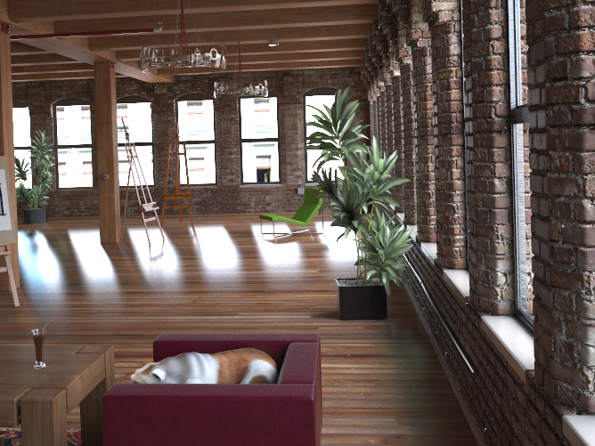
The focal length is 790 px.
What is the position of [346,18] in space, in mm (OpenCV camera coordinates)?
(615, -2583, 9860)

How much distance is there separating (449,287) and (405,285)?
3.42 m

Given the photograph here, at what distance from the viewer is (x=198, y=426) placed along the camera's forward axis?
3.21 metres

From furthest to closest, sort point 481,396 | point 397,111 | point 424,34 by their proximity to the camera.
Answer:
1. point 397,111
2. point 424,34
3. point 481,396

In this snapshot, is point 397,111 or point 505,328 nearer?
point 505,328

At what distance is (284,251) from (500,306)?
777 centimetres

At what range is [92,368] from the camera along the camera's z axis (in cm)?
384

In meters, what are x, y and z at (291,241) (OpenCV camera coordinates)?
(-0.10, 0.30, 12.94)

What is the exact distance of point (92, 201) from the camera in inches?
716

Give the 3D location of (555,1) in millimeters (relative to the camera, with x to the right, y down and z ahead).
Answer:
(850, -734, 2627)

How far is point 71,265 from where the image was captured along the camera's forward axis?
1084 centimetres

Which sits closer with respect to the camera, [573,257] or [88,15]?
[573,257]

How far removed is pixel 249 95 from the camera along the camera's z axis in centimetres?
1195

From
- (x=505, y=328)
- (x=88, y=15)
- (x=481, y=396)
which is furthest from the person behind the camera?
(x=88, y=15)

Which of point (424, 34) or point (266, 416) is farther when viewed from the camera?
point (424, 34)

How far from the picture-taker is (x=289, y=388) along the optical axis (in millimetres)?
3287

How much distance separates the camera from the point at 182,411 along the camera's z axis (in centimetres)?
320

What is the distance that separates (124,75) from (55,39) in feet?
19.2

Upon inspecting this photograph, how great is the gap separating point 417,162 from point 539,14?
448cm

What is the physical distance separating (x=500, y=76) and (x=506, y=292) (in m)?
1.09

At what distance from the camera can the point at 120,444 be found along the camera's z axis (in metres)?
3.23

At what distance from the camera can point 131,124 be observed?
18.1 meters

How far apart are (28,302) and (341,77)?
10.8m
